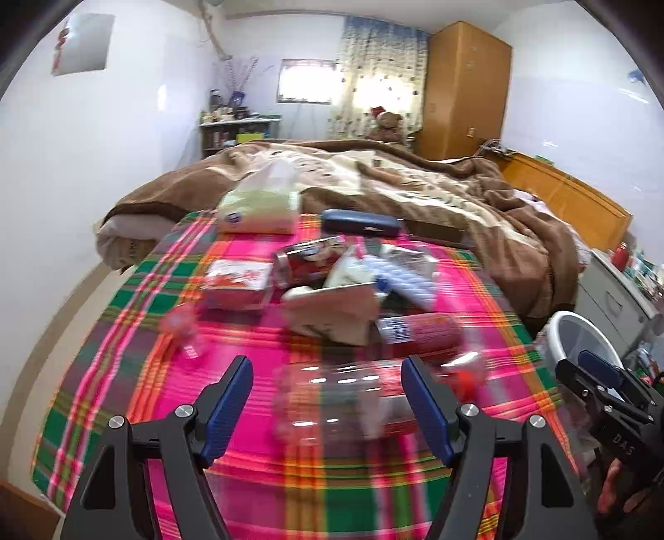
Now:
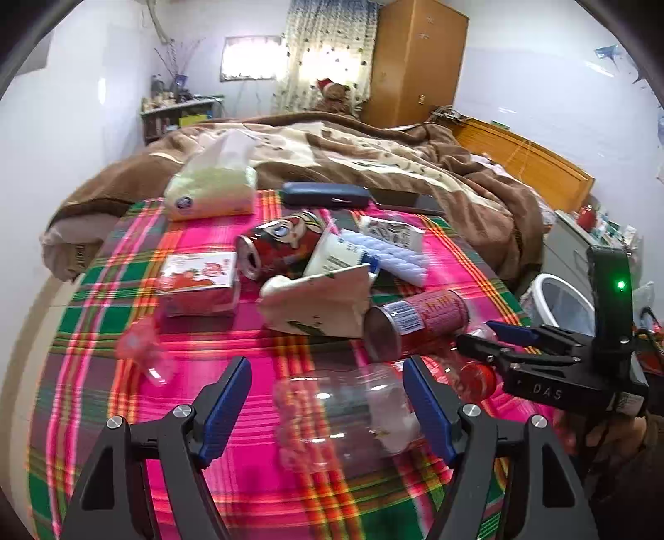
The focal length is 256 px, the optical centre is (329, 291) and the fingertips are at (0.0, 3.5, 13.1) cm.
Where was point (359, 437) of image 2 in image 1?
[346, 425]
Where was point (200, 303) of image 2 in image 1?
[234, 300]
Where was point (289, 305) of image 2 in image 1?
[305, 310]
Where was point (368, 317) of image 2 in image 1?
[373, 329]
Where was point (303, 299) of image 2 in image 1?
[316, 307]
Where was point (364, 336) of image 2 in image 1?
[369, 345]
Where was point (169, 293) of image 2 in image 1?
[210, 289]
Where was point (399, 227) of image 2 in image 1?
[417, 256]
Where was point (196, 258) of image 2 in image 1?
[237, 265]
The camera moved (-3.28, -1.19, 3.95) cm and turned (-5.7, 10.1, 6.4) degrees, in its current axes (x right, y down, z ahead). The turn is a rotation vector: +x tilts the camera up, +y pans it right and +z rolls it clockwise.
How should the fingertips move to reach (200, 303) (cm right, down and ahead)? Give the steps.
Match in image 1: (234, 300)
Lens distortion: too large to triangulate
Depth ≈ 19.7 cm
Right of the camera ≈ -10.9 cm
Down from the camera ≈ 0.9 cm
Offset = (right, down, depth) - fingertips = (-10.9, 0.9, 19.7) - (0.0, 3.5, 13.1) = (-10.9, -2.6, 6.6) cm
Between the fingers? no
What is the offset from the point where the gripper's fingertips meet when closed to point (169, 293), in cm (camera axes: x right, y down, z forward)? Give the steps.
Match in image 1: (210, 289)
Lens distortion: too large to triangulate
Depth ≈ 18.3 cm
Right of the camera ≈ -13.2 cm
Down from the camera ≈ 0.2 cm
Offset = (right, down, depth) - fingertips = (-13.2, 0.2, 18.3) - (0.0, 3.5, 13.1) = (-13.2, -3.3, 5.2) cm
Between the fingers? no
